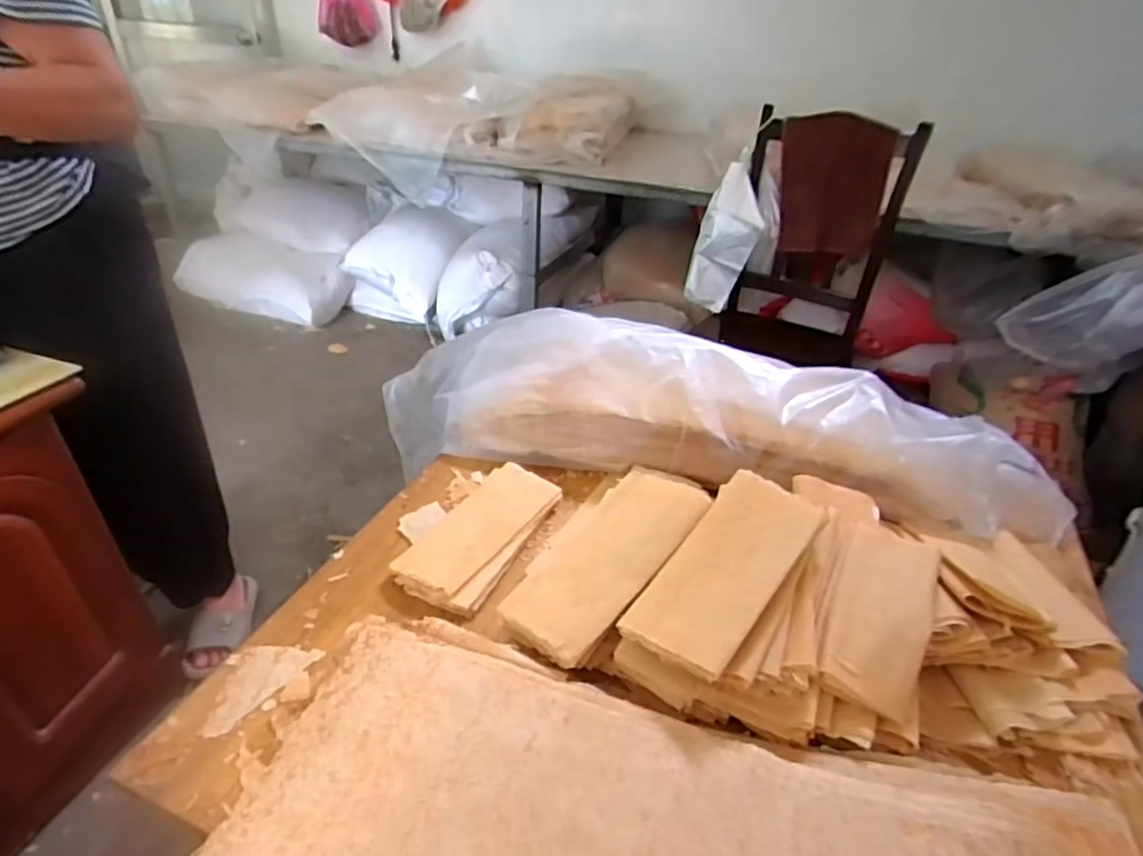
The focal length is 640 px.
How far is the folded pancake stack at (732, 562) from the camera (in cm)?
73.4
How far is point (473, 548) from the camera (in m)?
0.915
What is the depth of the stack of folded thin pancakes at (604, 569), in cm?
79.9
